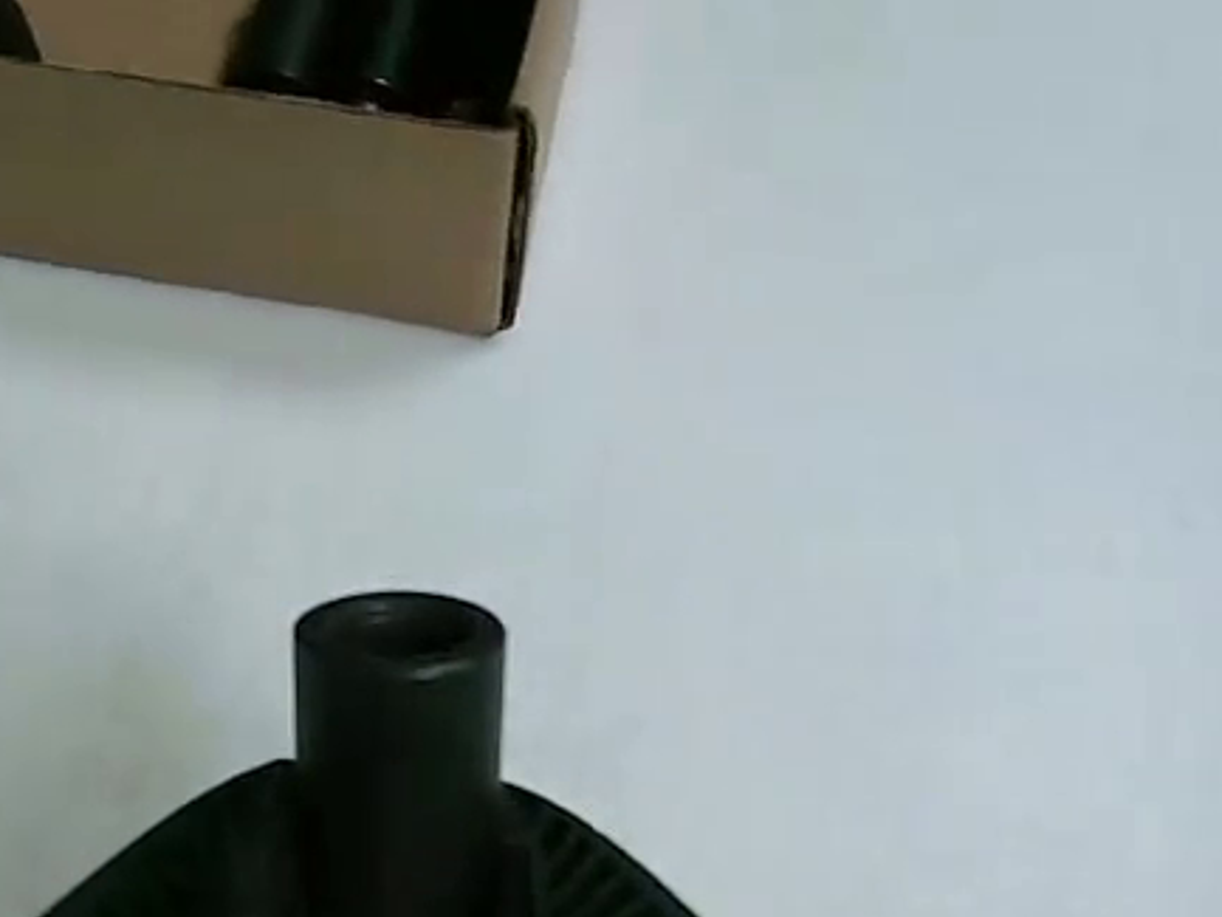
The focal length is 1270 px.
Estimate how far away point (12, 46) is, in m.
0.255
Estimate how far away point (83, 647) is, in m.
0.219
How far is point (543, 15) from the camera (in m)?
0.211
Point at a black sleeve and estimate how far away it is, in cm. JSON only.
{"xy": [399, 797], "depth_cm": 11.6}
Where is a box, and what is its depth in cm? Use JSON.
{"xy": [74, 162], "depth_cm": 22.7}
